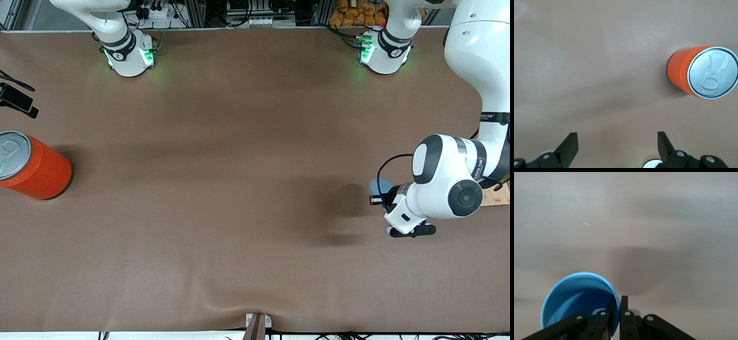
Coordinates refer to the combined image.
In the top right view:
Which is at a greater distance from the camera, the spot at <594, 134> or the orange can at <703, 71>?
the spot at <594, 134>
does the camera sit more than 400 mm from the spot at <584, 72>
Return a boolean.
true
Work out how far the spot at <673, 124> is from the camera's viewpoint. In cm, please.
67.3 cm
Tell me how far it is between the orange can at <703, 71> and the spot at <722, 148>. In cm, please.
52.8 cm
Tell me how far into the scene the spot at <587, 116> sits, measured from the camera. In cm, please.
67.5 cm
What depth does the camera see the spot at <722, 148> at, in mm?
693 mm
